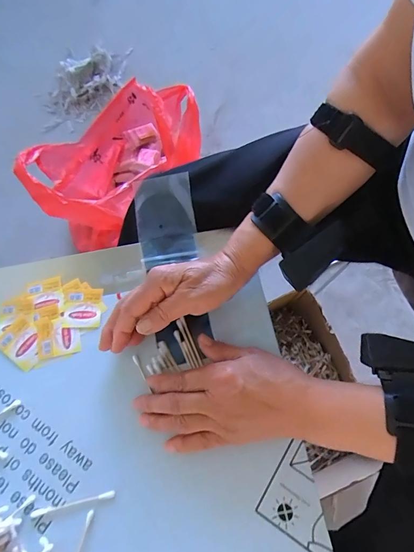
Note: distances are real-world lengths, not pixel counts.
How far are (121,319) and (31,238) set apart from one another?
161.0cm

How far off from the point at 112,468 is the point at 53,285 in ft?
0.66

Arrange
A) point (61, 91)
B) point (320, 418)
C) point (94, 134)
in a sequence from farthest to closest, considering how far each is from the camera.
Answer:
point (61, 91)
point (94, 134)
point (320, 418)

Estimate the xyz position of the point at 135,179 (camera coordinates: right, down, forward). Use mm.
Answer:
(-150, -203, 709)

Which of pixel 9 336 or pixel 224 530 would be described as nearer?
pixel 224 530

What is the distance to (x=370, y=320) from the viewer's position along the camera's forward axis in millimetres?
827

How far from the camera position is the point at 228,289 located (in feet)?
1.03

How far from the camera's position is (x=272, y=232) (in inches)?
12.14

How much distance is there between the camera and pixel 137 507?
1.009 ft

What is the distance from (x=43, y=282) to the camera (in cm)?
37.9

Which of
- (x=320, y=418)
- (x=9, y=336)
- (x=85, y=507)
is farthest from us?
(x=9, y=336)

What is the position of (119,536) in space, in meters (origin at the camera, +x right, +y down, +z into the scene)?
(-0.077, 0.231, 0.298)

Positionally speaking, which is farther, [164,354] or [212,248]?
[212,248]

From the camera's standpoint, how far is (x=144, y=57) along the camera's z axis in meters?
1.22

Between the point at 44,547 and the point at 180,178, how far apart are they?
0.37 m

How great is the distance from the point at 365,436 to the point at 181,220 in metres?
0.28

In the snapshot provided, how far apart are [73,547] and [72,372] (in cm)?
14.9

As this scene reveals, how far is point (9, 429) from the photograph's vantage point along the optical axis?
32.9 cm

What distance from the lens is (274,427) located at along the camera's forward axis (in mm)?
287

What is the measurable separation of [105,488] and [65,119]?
1.06 meters

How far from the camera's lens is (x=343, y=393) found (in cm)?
27.3

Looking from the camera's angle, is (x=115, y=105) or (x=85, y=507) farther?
(x=115, y=105)

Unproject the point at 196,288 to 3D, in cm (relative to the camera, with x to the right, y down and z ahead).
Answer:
(-0.9, 1.1, 29.7)
